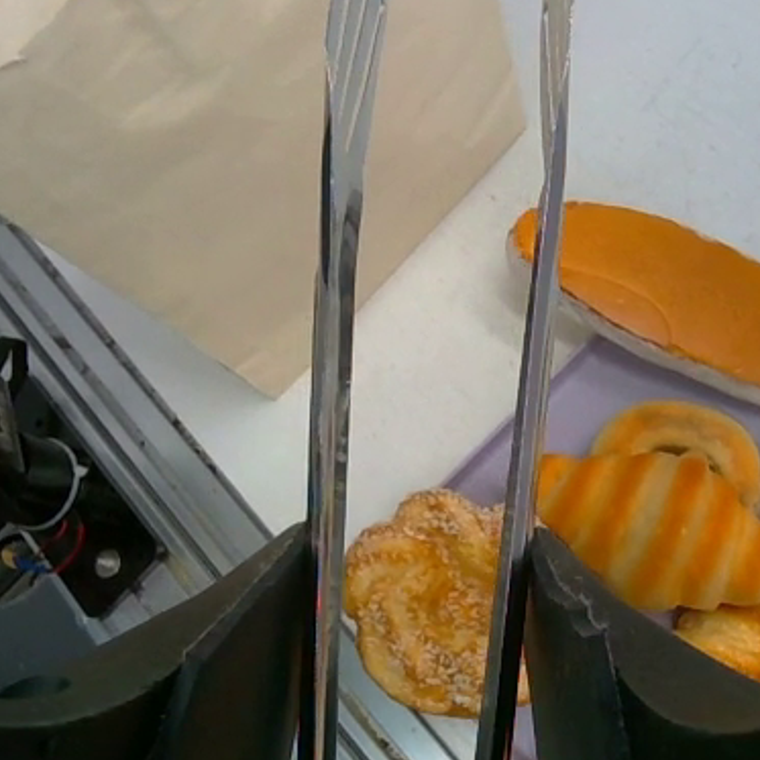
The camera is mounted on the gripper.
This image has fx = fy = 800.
If someone wants the gripper to back off from the long flat loaf, which way, right or left, should they move it in the camera's view?
(a) right
(b) left
(b)

Of the two upright gridlines in a rule-of-thirds overlay, which one, left or right, is more distant from the long flat loaf?
(a) right
(b) left
(b)

